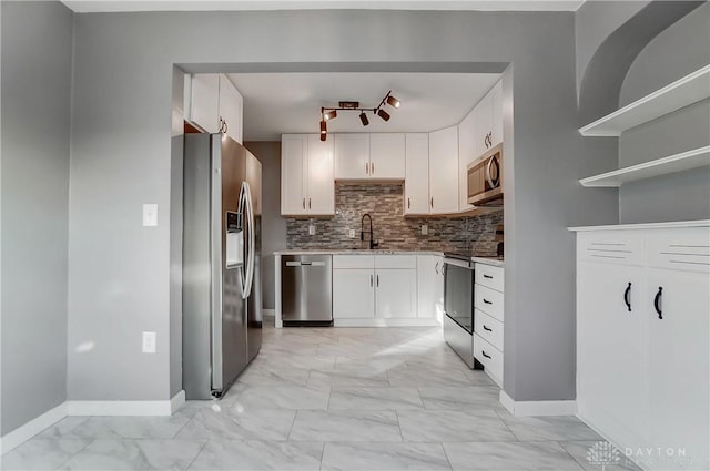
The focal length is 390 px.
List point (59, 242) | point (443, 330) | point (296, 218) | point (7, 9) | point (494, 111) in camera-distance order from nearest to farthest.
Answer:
point (7, 9)
point (59, 242)
point (494, 111)
point (443, 330)
point (296, 218)

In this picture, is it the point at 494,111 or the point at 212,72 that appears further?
the point at 494,111

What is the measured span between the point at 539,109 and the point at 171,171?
218 cm

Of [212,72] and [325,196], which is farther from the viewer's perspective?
[325,196]

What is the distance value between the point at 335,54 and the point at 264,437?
2.14 meters

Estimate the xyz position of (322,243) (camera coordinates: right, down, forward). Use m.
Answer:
(-0.44, 0.10, 5.23)

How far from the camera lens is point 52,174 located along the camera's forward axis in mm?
2127

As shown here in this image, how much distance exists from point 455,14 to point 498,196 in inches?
54.2

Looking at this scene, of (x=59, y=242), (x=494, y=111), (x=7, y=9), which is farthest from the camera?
(x=494, y=111)

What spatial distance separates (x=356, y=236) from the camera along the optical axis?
5.22 metres

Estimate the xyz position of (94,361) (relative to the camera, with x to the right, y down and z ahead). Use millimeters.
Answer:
(-1498, 728, 2252)

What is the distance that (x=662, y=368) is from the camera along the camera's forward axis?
158 cm

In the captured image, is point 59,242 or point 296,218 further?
point 296,218

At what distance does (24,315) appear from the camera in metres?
1.95

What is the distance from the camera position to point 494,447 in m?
1.89

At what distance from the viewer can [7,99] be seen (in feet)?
6.03

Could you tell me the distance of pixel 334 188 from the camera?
4938 mm

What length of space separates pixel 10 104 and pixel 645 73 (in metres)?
3.25

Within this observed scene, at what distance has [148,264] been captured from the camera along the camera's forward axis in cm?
226

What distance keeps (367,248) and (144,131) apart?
3.32 metres

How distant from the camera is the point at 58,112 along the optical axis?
217 cm

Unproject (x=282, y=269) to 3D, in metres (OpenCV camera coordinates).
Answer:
(-0.86, 0.41, 4.61)

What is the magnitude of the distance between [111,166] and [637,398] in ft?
9.62
